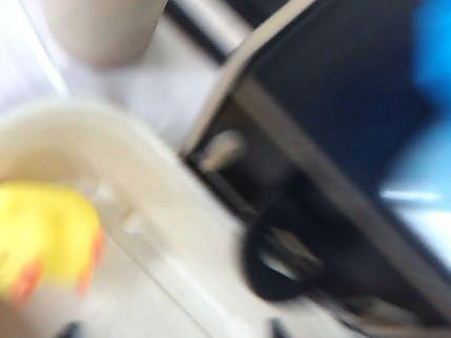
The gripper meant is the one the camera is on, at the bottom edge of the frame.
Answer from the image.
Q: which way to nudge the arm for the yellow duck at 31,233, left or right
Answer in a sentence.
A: To grasp the yellow duck at 31,233, the jaws have to slide left.
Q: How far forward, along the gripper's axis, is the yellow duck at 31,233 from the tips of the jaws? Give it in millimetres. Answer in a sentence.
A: Looking down the gripper's axis, the fingertips are behind the yellow duck at 31,233 by 66 millimetres.
